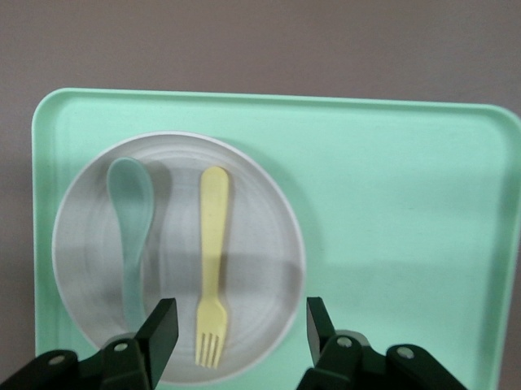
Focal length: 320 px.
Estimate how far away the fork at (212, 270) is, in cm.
26.1
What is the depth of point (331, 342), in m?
0.113
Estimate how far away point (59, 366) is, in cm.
10.0
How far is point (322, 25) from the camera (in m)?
0.236
